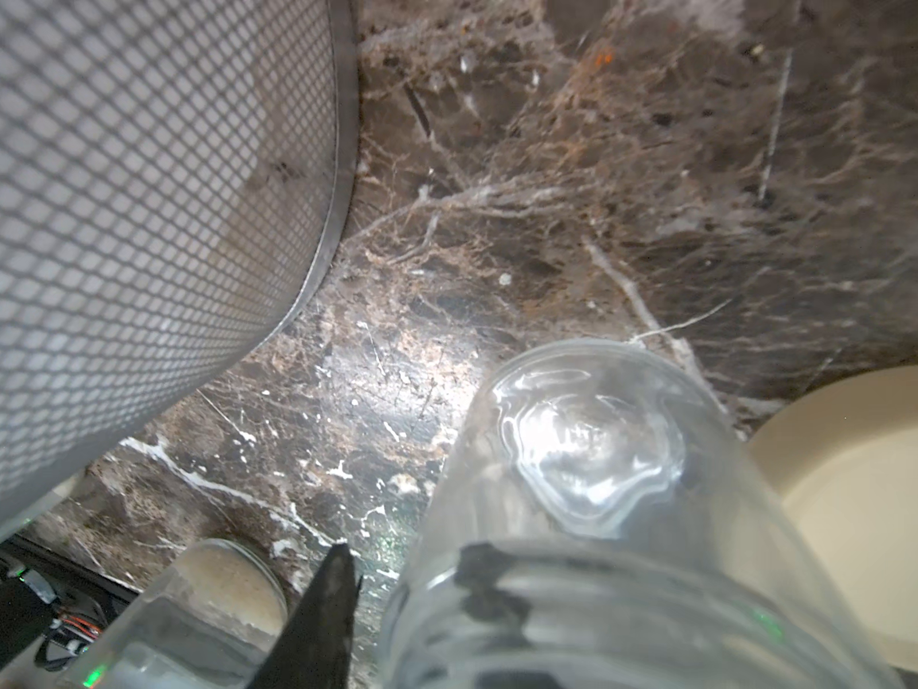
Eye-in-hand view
> Depth estimate for the beige lid, please. Report lengths in cm.
About 9.8 cm.
> left or right of the jaws: the beige lid
Right.
> From the hand camera, give the beige lid's vertical offset from the gripper centerline. Report lengths in cm.
Up: 2.1 cm.
